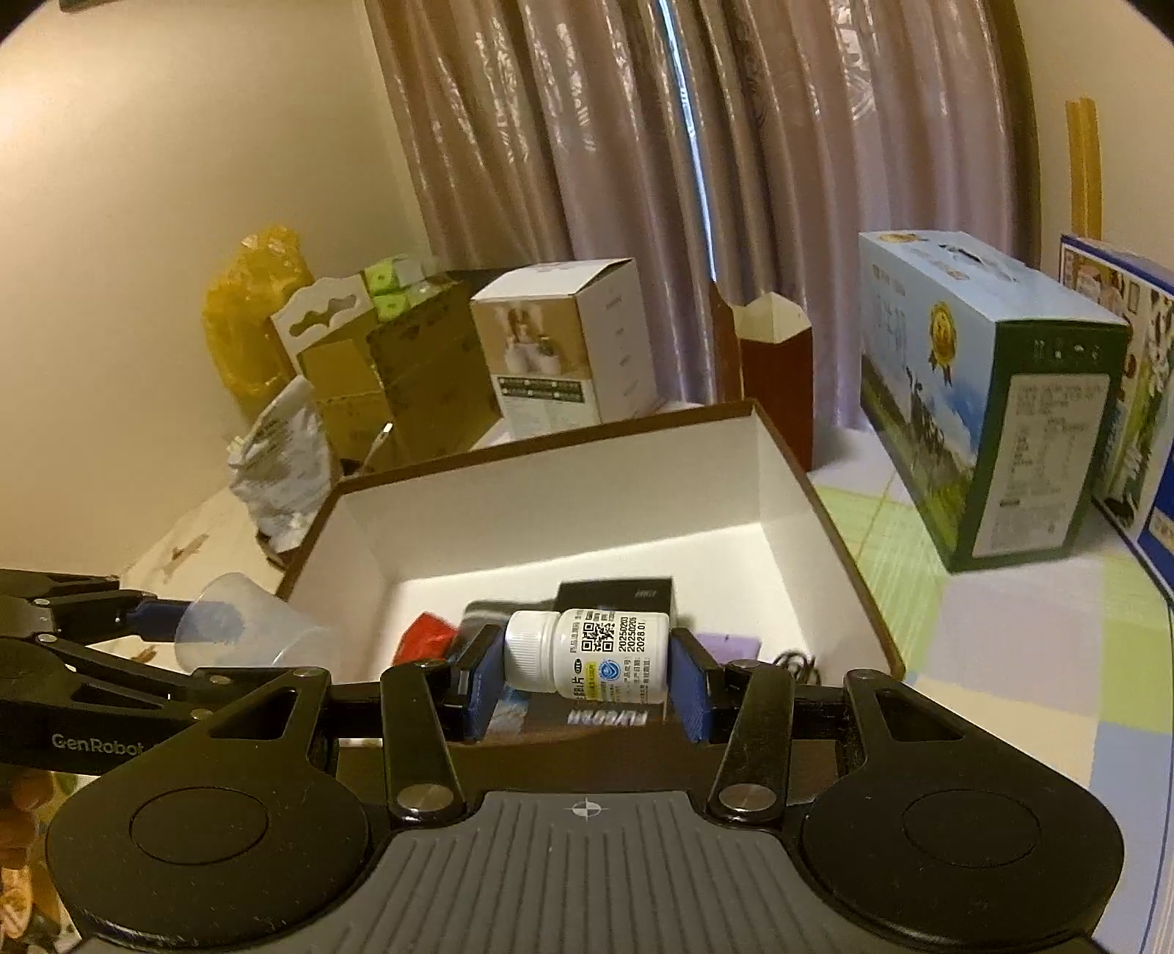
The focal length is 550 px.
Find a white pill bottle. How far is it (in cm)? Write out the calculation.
Position in the image: (577, 654)
Edge pixels: (584, 700), (588, 610)
Size in pixels = sqrt((588 - 584)^2 + (700 - 610)^2) = 90 px
Real size: about 2.3 cm
Distance from the camera = focal length * real size / size in pixels = 550 * 2.3 / 90 = 14.1 cm
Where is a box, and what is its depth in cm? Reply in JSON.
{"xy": [564, 329], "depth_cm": 50.6}
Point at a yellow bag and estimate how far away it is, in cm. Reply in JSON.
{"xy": [266, 273], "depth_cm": 124.3}
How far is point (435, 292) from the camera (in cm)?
131.5
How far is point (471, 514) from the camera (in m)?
0.44
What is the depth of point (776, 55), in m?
0.86
